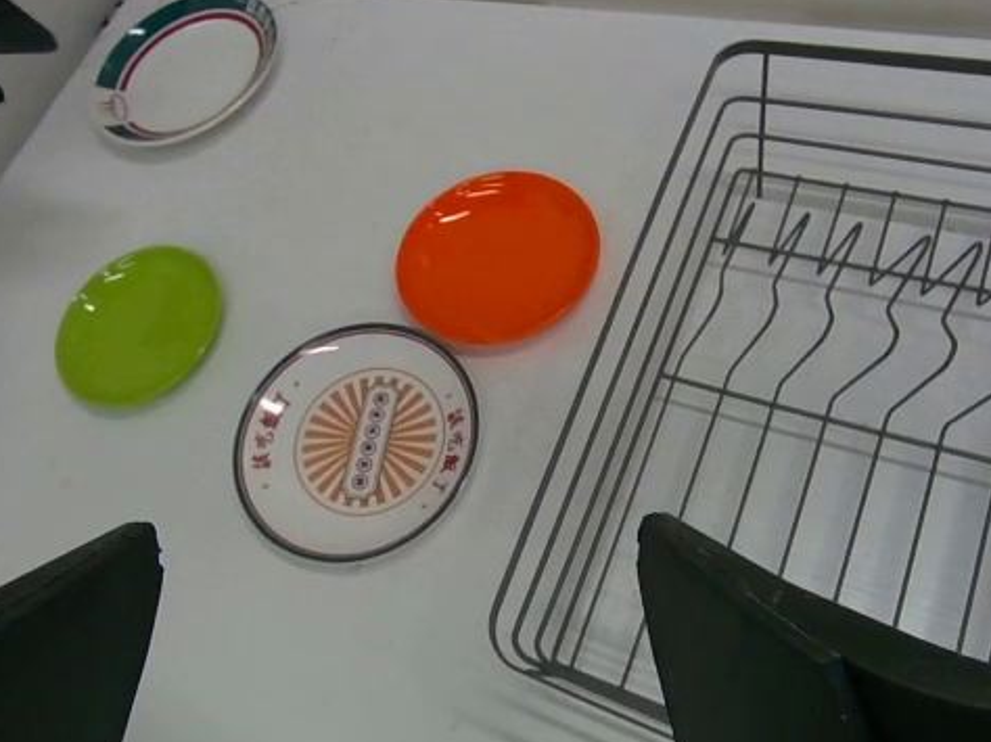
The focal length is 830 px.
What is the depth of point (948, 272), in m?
0.519
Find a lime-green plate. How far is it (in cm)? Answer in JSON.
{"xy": [141, 322], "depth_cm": 68.0}
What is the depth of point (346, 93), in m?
0.737
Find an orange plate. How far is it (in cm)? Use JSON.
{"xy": [498, 256], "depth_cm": 61.3}
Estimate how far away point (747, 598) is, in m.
0.099
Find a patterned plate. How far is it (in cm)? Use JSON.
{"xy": [360, 431], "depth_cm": 58.8}
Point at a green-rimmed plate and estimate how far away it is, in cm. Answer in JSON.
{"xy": [197, 57], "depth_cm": 81.4}
